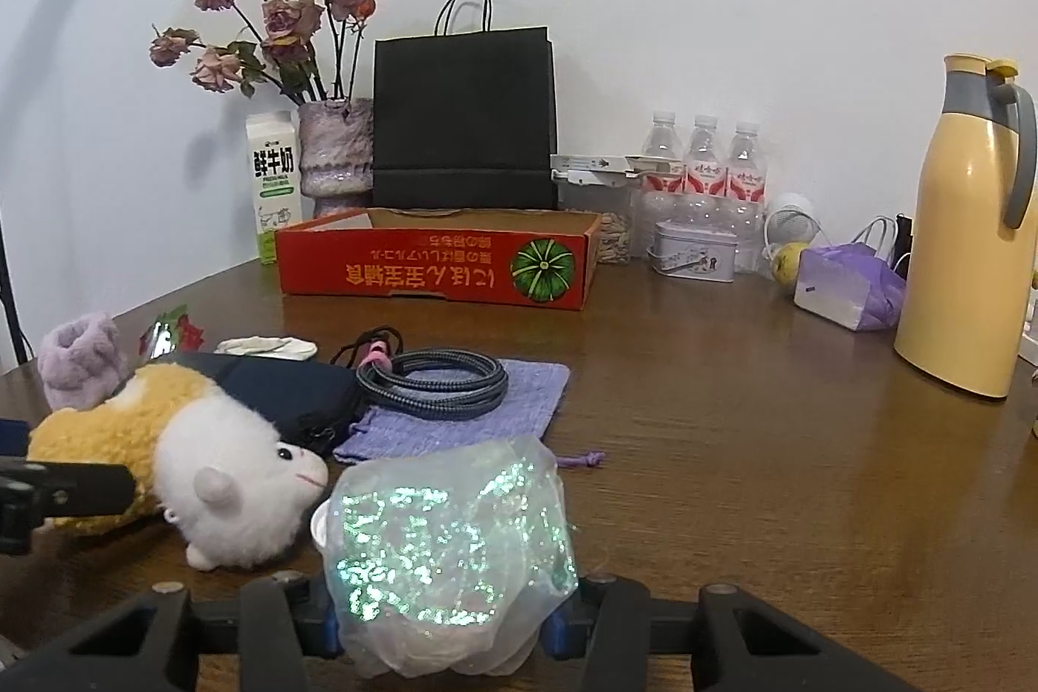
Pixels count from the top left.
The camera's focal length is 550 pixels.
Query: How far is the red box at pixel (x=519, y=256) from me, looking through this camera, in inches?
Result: 19.2 in.
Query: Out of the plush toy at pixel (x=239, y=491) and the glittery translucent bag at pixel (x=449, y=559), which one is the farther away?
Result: The plush toy.
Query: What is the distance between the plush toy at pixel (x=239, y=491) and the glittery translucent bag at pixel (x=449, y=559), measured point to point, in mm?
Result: 107 mm.
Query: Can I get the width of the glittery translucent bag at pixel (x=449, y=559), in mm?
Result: 48 mm.
